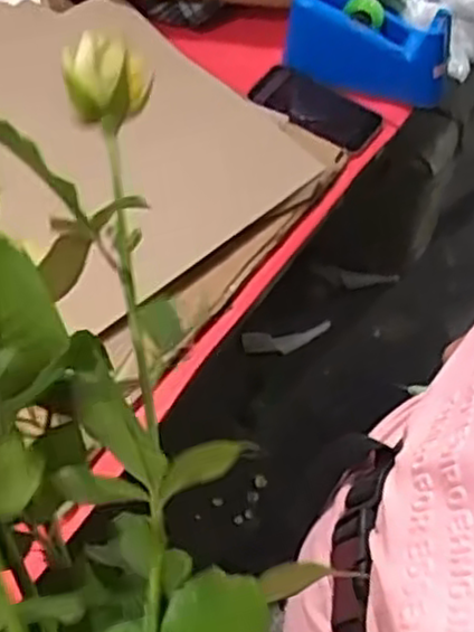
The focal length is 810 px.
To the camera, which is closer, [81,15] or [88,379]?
[88,379]

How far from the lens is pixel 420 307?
1.845m

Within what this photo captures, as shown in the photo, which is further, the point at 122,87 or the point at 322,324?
the point at 322,324

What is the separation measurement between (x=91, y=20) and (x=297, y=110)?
31.8 centimetres

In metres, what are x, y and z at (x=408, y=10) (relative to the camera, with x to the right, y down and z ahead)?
(0.213, -0.377, 1.033)

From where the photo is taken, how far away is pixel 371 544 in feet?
1.206

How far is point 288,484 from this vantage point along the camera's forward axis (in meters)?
1.624

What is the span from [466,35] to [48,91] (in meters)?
0.562

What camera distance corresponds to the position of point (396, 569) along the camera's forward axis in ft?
1.094

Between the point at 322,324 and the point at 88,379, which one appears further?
the point at 322,324

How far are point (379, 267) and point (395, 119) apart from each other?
89.4cm

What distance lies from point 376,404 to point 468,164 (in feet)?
2.034

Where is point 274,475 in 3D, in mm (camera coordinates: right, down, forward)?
(77, 327, 1628)

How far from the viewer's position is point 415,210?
1900 mm

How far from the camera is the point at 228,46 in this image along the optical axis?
44.31 inches

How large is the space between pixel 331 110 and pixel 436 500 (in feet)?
2.618

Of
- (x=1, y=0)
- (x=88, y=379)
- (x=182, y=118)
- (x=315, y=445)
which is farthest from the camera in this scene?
(x=315, y=445)

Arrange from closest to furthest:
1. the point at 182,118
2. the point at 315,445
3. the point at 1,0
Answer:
the point at 182,118, the point at 1,0, the point at 315,445

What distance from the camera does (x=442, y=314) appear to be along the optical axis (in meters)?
1.830

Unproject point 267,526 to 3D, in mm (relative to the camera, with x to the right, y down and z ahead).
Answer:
(61, 418, 1580)

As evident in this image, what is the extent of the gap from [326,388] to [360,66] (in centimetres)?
82.4

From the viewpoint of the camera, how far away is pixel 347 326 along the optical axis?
1.802m

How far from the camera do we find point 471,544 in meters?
0.312
